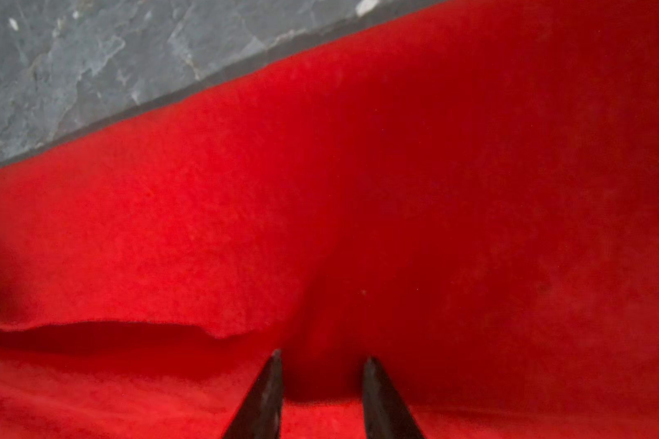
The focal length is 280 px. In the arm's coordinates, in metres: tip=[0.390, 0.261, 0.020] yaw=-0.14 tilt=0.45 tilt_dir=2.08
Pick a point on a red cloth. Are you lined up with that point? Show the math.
Red cloth: pixel (451, 198)
Going straight down, the gripper lands at: (323, 363)
Error right in the image ≈ 0.039 m
Error up in the image ≈ 0.055 m
Image right, in the arm's axes = (cos(yaw), sin(yaw)) = (cos(-0.14), sin(-0.14)) = (0.990, -0.140)
Image up, in the arm's axes = (-sin(yaw), cos(yaw)) = (0.140, 0.990)
Move = error right × image right + error up × image up = 0.039 × (0.990, -0.140) + 0.055 × (0.140, 0.990) = (0.046, 0.049) m
Target = tip + move = (0.390, 0.261) + (0.046, 0.049) = (0.436, 0.310) m
Length of the move = √(0.046² + 0.049²) = 0.067 m
Lined up (within 0.02 m)? 0.067 ≥ 0.02, so no
